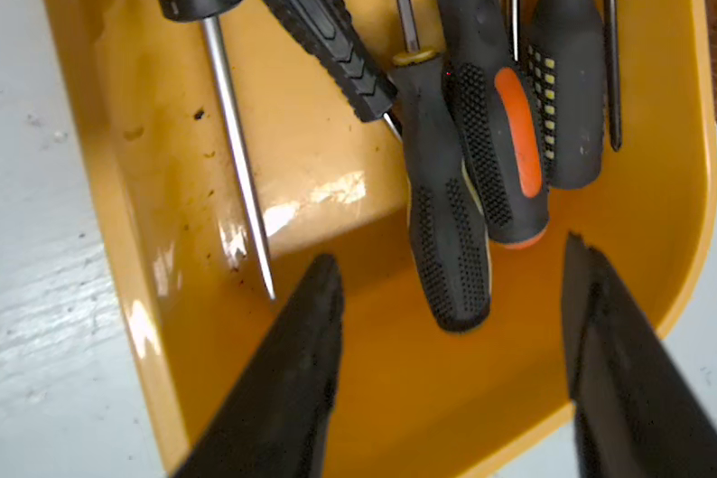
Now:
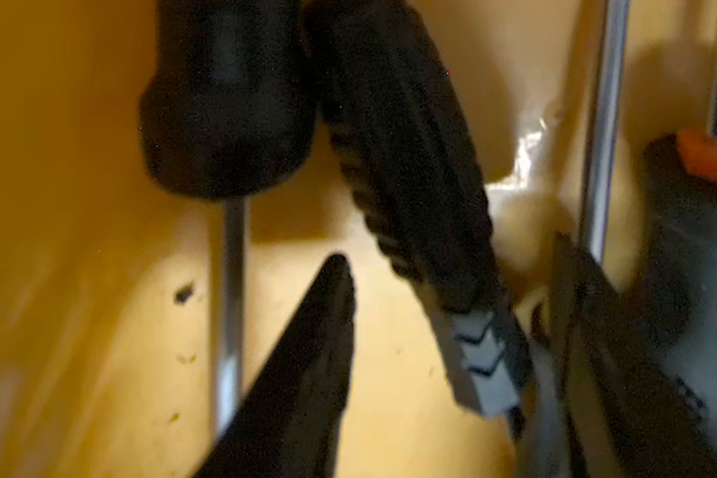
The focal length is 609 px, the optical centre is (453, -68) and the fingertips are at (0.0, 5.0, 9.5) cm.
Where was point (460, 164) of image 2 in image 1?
out of view
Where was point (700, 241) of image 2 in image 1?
out of view
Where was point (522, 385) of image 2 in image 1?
[392, 98]
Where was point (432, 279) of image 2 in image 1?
[325, 45]
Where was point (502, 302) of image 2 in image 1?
[369, 56]
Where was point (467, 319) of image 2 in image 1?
[351, 65]
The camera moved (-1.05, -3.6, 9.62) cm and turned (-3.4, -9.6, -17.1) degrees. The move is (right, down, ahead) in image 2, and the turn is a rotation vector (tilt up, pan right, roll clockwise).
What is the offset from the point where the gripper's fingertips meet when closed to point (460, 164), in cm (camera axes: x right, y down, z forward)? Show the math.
Match in image 1: out of view, so can't triangulate
Depth ≈ 8.9 cm
Right of the camera ≈ 0.1 cm
Down from the camera ≈ 3.2 cm
From the fingertips = (right, down, depth) − fingertips = (0.1, 3.2, 8.9) − (0.0, 5.0, 9.5) = (0.1, -1.8, -0.6) cm
Between the fingers? no
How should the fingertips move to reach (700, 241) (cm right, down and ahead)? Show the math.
Match in image 1: out of view, so can't triangulate
Depth ≈ 9.7 cm
Right of the camera ≈ 4.0 cm
Down from the camera ≈ 4.6 cm
From the fingertips = (right, down, depth) − fingertips = (4.0, 4.6, 9.7) − (0.0, 5.0, 9.5) = (4.0, -0.4, 0.2) cm
Between the fingers? maybe
